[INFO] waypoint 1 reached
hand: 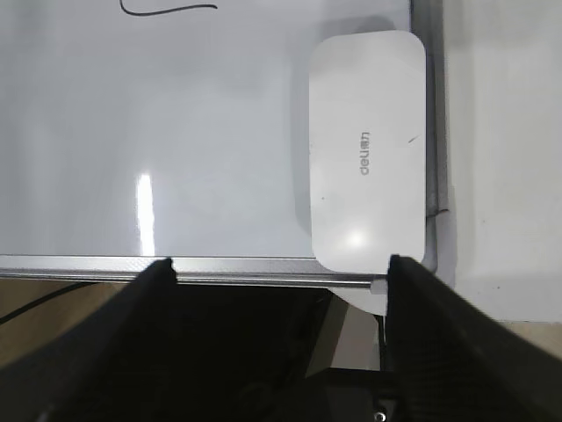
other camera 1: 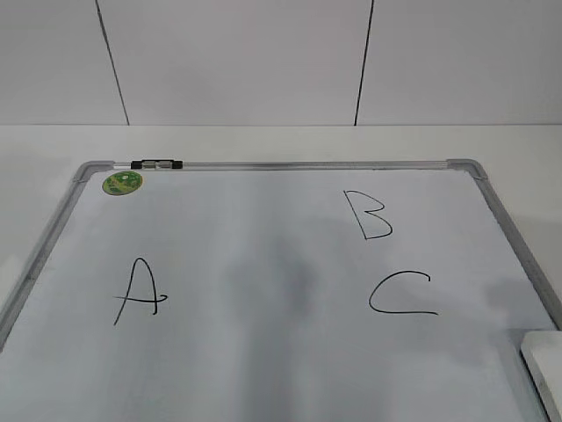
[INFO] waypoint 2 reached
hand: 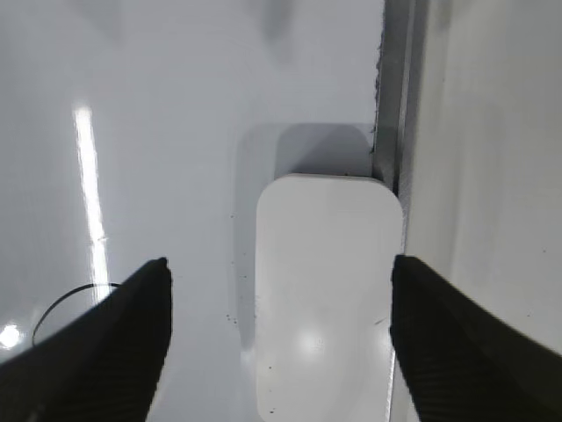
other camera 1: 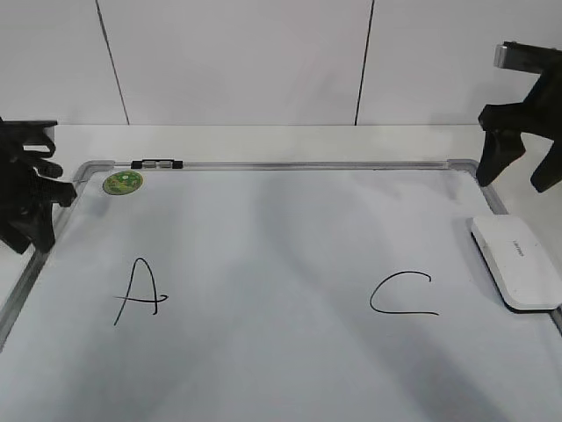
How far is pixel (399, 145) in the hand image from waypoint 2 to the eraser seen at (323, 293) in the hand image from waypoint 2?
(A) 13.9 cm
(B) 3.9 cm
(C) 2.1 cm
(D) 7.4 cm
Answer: D
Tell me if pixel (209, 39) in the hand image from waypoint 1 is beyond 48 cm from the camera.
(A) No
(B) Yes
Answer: A
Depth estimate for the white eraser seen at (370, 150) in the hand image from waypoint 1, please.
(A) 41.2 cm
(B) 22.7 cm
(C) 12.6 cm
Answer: B
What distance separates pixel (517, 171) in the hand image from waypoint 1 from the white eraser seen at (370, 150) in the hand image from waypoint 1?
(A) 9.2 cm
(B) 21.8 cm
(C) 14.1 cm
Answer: A
